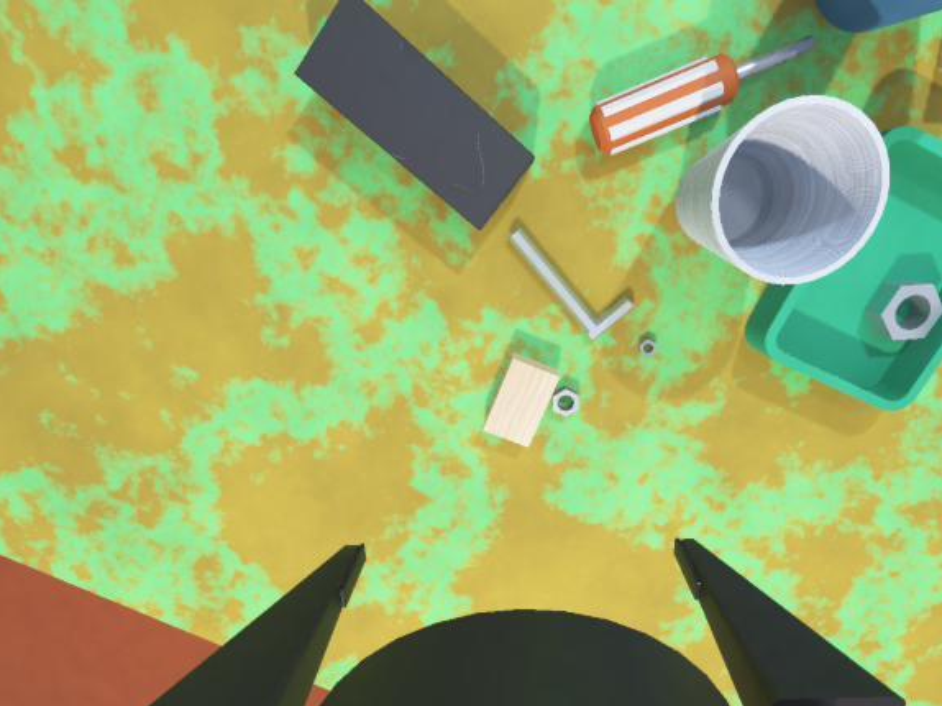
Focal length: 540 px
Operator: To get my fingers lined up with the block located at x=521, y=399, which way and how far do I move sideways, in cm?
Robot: right: 0.2 cm
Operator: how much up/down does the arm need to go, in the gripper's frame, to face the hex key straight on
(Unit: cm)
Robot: up: 5.2 cm
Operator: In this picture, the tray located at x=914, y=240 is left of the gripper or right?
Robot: right
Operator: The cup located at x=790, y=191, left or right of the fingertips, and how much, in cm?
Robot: right: 14.5 cm
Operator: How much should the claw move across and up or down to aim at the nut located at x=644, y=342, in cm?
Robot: right: 7.9 cm / up: 2.1 cm
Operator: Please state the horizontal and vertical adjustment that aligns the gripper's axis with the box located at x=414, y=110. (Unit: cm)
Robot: left: 5.0 cm / up: 14.6 cm
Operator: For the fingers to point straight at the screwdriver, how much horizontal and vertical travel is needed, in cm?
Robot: right: 8.3 cm / up: 15.3 cm
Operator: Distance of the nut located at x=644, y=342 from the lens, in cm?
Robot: 33.5 cm
